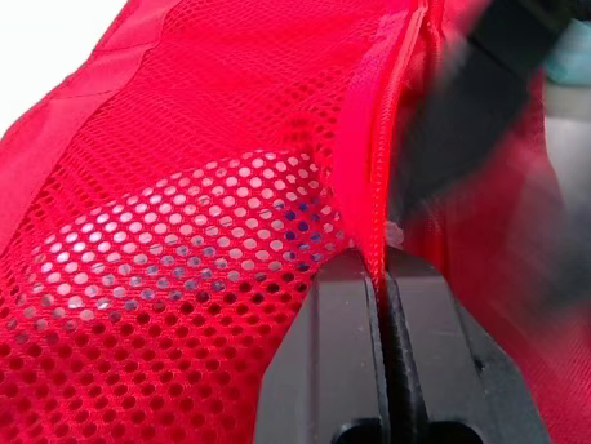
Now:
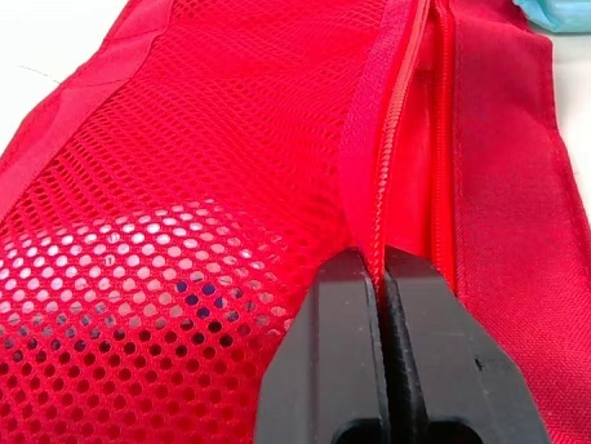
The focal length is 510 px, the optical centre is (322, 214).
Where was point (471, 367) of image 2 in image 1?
on the gripper
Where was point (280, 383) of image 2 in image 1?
on the gripper
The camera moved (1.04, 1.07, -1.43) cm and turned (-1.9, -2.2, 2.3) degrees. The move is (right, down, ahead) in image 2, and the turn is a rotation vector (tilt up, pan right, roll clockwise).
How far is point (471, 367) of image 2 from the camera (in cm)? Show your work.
Match in image 1: it moves with the camera, so can't triangulate
Depth by eye ≈ 6.2 cm
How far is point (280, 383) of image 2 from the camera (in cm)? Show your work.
Match in image 1: it moves with the camera, so can't triangulate
Depth by eye ≈ 6.2 cm
